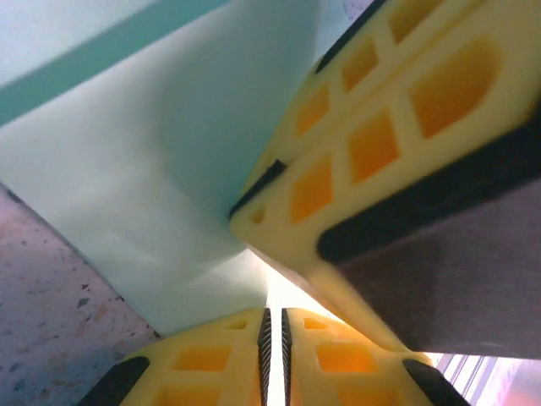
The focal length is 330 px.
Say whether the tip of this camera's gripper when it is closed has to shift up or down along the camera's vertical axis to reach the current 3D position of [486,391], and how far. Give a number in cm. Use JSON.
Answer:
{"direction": "down", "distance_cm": 10.8}

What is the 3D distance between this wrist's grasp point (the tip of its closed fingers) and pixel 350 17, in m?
0.093

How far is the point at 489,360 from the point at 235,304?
247 millimetres

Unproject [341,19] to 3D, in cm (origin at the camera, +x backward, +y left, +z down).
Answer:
(-9.6, -2.1, -5.4)

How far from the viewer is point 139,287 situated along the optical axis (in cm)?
7.1

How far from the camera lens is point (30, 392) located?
0.061m

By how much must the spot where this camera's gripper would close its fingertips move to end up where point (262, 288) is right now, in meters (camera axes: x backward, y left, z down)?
(0.000, 0.004, -0.010)

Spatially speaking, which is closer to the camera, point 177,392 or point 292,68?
point 177,392

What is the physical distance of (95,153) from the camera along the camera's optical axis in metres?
0.062

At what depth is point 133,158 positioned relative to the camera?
0.066 metres

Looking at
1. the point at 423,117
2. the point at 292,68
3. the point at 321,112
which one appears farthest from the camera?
the point at 292,68

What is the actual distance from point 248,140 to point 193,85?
18 millimetres

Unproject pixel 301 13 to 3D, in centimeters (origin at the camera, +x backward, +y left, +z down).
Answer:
(-8.7, -0.8, -5.0)

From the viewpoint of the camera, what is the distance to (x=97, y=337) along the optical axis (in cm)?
6.7

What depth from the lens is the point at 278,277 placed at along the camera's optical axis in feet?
0.316

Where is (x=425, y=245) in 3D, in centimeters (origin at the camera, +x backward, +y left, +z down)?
(-3.2, -1.5, 0.4)

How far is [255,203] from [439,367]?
0.179 meters

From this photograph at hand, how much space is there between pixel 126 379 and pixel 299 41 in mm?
87

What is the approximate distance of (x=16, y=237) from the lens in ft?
0.184

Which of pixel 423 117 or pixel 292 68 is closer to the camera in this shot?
pixel 423 117

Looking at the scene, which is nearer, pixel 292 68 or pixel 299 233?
pixel 299 233

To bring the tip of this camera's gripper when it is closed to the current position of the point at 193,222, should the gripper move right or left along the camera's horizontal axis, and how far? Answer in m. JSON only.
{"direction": "left", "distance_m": 0.019}

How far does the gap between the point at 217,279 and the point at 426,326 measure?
0.050 metres

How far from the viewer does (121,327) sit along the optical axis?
70 millimetres

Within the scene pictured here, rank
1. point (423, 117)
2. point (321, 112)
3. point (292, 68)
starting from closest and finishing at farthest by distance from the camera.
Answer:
point (423, 117) < point (321, 112) < point (292, 68)

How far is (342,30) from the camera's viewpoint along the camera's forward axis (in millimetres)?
98

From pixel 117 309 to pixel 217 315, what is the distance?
26 mm
